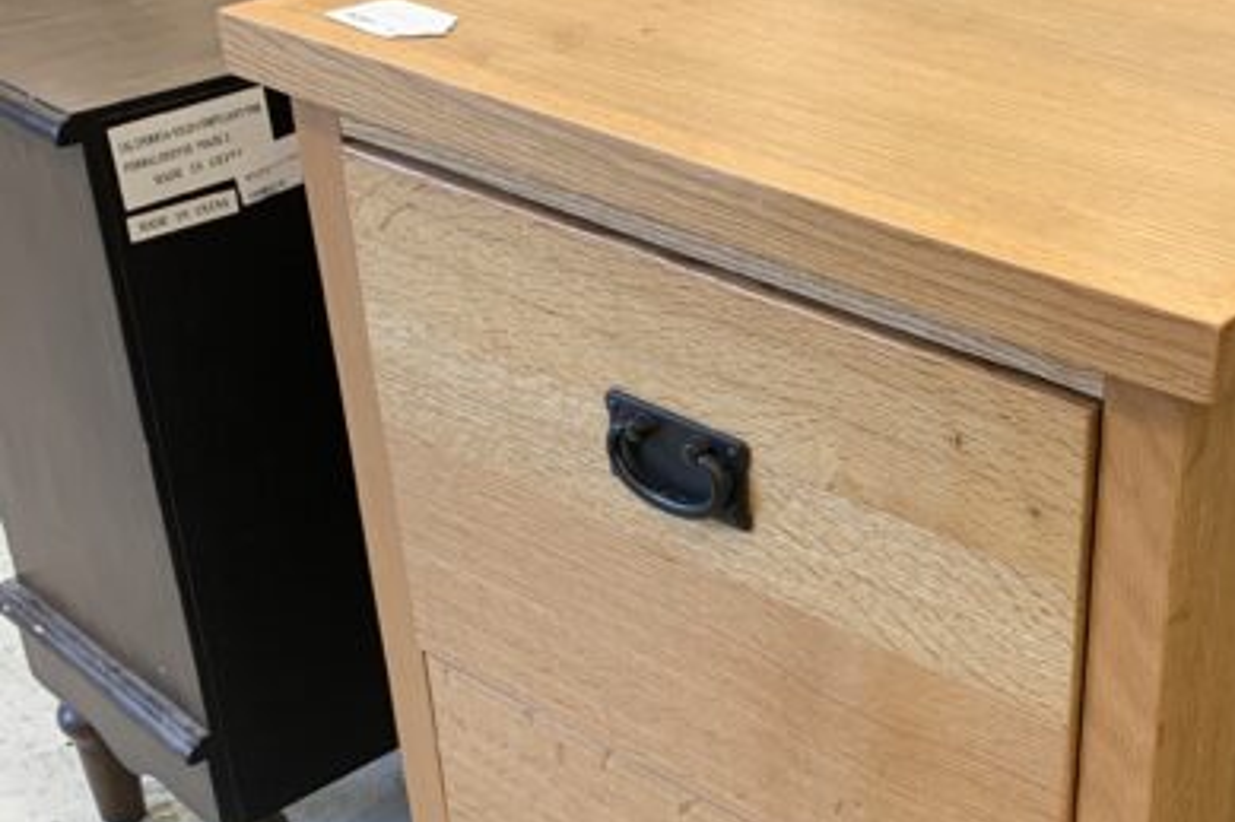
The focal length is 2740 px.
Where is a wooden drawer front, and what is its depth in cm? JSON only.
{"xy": [782, 614], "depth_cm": 143.6}
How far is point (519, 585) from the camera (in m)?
1.59
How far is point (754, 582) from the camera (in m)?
1.44
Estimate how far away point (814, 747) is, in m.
1.48
